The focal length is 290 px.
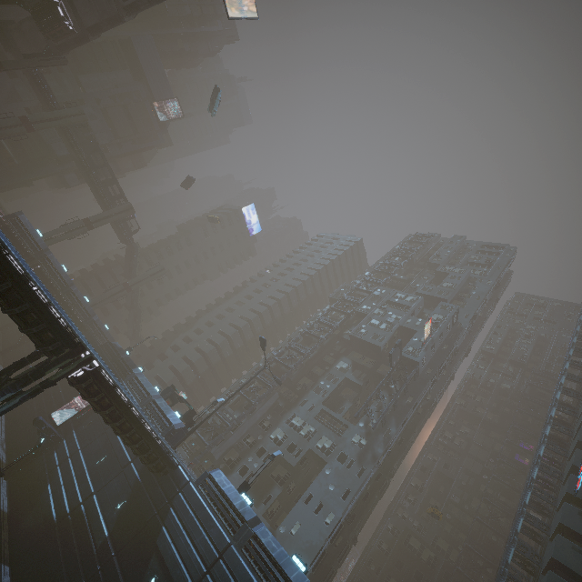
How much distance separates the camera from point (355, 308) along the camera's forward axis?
54719 mm

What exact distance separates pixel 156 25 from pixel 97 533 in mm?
104617

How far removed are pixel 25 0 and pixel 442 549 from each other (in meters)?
99.1

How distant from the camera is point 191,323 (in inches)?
2753

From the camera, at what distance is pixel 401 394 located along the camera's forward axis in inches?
1624

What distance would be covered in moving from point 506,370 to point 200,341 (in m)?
70.5

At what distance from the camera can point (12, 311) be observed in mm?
15023

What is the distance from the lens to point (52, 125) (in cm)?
4731

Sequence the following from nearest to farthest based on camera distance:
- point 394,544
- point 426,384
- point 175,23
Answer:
point 426,384 < point 394,544 < point 175,23

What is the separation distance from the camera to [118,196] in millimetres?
57781

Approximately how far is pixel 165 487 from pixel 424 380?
115 ft

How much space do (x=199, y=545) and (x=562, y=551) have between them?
1117 inches

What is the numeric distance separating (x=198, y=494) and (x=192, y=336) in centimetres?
4555

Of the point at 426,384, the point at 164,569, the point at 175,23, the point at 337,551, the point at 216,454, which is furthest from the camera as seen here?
the point at 175,23

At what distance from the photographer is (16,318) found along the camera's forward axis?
15.4m

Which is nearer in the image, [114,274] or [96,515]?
[96,515]

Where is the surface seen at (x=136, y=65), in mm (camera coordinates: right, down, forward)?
(-35820, -52304, 67625)

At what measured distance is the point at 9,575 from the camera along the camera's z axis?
2047cm

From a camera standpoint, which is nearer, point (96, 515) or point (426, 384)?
point (96, 515)

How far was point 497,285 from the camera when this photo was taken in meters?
58.4

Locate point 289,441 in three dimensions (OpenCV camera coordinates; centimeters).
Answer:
(-18, 2025, 3916)

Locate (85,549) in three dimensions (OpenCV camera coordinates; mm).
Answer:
(-14632, 18379, 20672)

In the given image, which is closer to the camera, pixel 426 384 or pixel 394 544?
pixel 426 384
